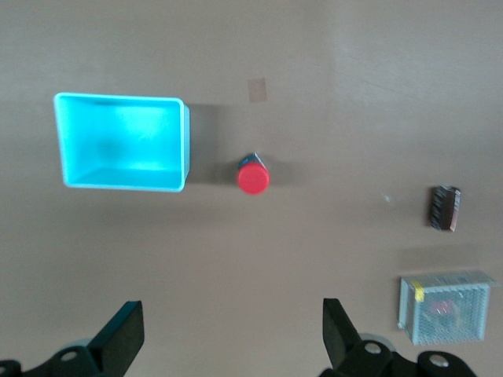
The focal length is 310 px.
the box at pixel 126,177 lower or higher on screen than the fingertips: Higher.
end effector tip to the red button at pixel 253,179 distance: 211 millimeters.
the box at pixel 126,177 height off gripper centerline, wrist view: 60 millimeters up.
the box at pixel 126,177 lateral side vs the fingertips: Left.
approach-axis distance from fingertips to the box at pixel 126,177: 238 millimeters.
